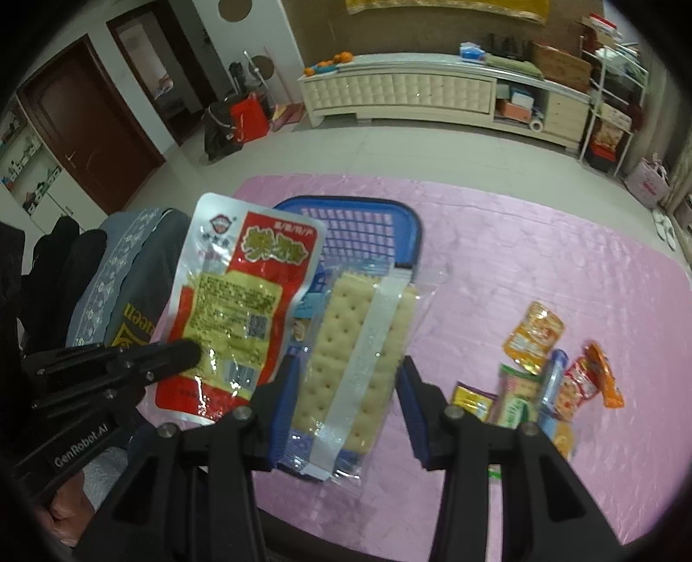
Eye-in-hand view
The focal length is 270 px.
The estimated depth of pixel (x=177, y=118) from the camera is 248.8 cm.
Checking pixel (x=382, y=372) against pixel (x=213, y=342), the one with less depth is pixel (x=382, y=372).
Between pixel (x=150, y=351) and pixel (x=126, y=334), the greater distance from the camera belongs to pixel (x=126, y=334).
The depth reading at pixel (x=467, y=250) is 34.1 cm.
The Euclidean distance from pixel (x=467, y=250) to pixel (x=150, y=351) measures 36.9 cm.
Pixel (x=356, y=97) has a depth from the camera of 119.5 cm.
